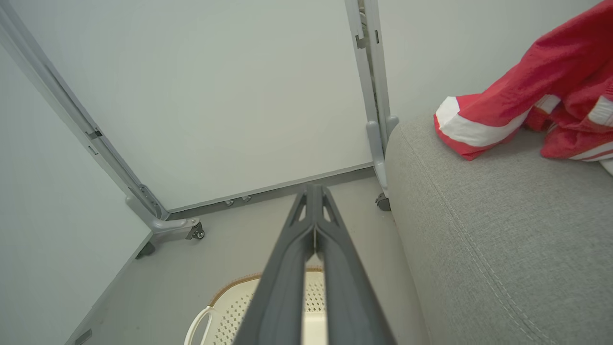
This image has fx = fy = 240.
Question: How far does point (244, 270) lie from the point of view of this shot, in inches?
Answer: Roughly 28.8 in from the viewpoint.

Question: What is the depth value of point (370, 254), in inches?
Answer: 25.1 in.

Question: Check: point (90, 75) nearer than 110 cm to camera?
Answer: Yes.

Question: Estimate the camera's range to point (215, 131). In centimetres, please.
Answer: About 83.6 cm from the camera.

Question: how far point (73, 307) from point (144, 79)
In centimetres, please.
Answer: Roughly 71.2 cm.

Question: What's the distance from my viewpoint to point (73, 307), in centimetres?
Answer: Close to 63.2 cm.

